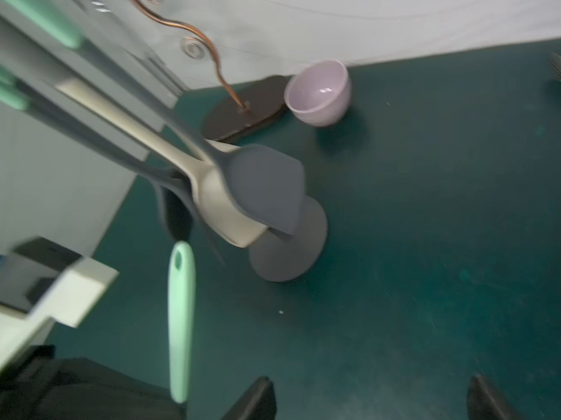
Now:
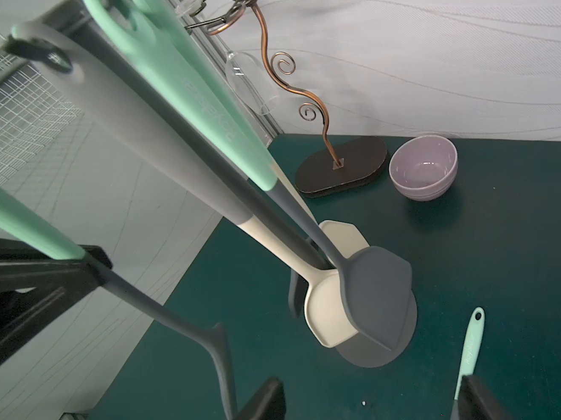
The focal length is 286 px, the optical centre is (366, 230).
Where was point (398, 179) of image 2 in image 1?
[295, 105]
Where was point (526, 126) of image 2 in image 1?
[413, 43]
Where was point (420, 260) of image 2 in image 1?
[327, 181]
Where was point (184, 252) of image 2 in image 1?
[94, 225]
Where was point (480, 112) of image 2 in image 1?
[370, 33]
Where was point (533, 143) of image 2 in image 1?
[422, 59]
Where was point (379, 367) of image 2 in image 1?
[294, 279]
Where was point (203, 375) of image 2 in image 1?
[129, 332]
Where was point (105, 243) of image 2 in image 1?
out of view
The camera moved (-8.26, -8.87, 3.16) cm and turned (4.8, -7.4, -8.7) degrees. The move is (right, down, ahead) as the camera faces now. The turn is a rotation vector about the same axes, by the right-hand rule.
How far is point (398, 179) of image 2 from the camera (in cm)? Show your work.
Match in image 1: (295, 105)
Lens distortion: small, but non-square pixels can throw off triangulation
Depth ≈ 51.1 cm
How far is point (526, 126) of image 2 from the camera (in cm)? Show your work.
Match in image 1: (413, 43)
Lens distortion: small, but non-square pixels can throw off triangulation
Depth ≈ 51.4 cm
